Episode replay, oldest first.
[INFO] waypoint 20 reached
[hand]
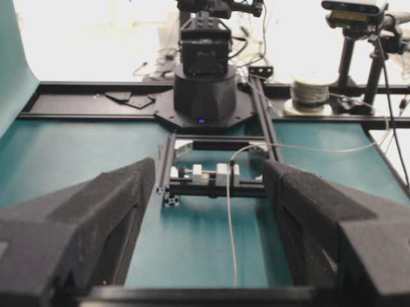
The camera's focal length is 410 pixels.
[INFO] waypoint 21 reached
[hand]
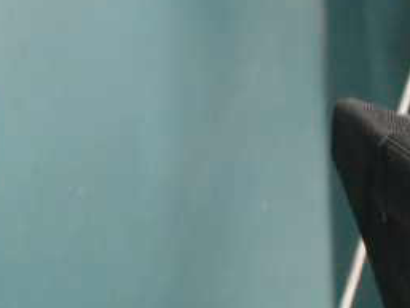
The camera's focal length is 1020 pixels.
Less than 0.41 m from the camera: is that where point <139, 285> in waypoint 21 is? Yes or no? Yes
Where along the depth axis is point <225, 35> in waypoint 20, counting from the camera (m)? It's 0.735 m away.
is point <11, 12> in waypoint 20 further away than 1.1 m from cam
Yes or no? No
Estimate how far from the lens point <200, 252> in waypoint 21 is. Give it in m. About 0.262 m from the camera.
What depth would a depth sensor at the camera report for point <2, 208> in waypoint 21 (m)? About 0.256 m.
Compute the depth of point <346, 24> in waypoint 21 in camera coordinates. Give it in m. Somewhere near 0.304 m.
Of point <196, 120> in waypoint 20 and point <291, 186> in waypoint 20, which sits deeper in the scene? Point <196, 120> in waypoint 20 is further.
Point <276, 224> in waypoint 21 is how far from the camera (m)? Around 0.270 m.
